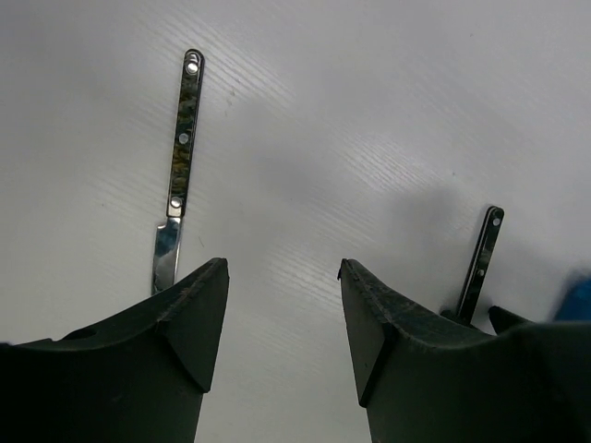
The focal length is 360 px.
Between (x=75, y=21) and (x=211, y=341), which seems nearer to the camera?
(x=211, y=341)

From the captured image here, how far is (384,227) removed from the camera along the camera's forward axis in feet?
0.965

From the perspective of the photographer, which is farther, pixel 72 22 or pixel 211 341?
pixel 72 22

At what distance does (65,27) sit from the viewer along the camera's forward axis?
0.222m

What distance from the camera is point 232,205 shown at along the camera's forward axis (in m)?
0.272

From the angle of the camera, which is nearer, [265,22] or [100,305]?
[265,22]

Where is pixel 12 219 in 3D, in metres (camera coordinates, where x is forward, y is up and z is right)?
(0.249, 0.005, -0.199)

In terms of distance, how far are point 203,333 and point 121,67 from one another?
0.658ft

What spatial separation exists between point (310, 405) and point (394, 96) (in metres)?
0.279

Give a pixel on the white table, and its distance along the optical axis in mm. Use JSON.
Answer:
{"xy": [370, 111], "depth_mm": 265}

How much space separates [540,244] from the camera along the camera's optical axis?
1.046 ft

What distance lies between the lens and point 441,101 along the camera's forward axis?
27.0 centimetres

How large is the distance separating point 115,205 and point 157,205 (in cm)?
2.9

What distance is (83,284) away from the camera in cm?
27.2

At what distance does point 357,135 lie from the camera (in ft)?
0.883

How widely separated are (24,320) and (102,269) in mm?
73

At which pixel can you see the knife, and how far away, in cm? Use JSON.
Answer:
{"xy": [180, 156], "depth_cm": 25.0}

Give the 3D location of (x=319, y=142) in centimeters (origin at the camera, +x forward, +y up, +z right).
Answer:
(26.7, 6.2, 1.6)

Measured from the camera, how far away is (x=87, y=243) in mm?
264

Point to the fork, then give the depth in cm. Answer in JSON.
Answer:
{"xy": [482, 262], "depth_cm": 31.1}
